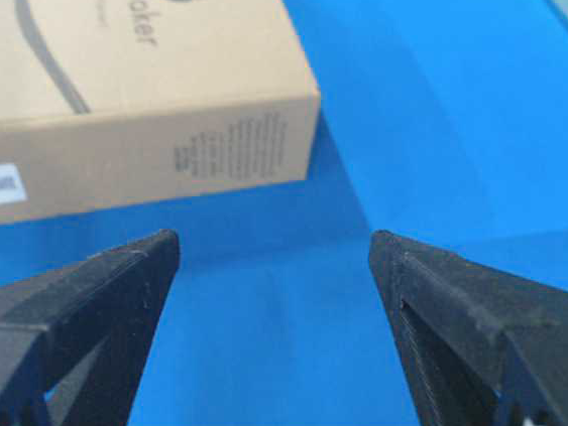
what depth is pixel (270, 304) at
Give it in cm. 34.6
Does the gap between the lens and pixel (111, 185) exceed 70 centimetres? No.
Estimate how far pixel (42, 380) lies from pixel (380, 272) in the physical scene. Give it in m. 0.081
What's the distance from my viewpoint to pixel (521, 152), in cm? 43.3
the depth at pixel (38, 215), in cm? 36.3
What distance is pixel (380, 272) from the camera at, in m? 0.146
